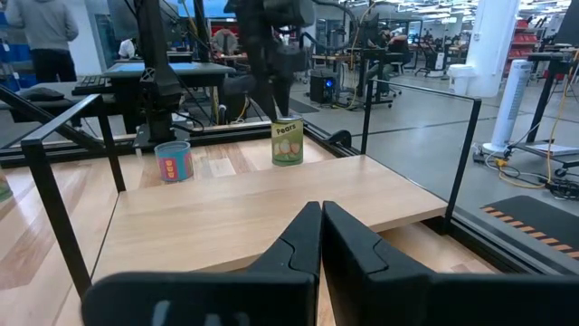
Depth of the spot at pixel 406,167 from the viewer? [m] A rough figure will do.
2.8m.
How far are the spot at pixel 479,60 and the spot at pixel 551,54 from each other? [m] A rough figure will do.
2.5m.
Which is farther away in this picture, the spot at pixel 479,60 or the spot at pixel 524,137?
The spot at pixel 479,60.
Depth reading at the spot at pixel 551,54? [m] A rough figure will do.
2.6m.
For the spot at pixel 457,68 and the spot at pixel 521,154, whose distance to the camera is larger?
The spot at pixel 457,68.
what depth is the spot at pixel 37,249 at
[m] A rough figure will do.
0.3m.
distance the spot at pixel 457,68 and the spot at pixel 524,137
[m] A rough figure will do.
2.4m.
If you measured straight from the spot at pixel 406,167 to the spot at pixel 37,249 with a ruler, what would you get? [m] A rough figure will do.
2.8m.
